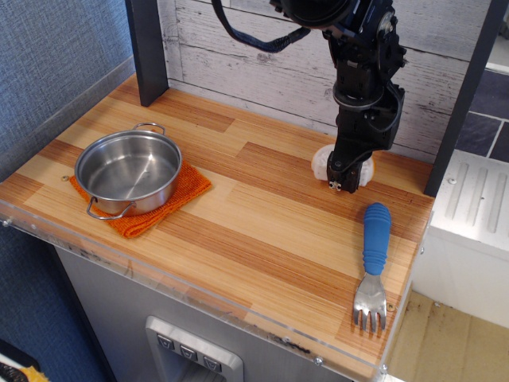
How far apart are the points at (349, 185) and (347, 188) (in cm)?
0.6
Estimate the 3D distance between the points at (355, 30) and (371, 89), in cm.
7.7
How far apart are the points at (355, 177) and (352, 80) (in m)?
0.094
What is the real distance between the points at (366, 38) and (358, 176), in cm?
14.3
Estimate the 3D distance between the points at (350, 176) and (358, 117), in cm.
5.8
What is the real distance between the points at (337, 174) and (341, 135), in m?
0.036
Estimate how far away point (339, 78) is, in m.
0.378
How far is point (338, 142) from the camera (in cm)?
41.7
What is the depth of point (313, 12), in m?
0.268
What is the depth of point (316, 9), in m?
0.267
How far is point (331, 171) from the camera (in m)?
0.435
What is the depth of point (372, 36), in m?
0.322
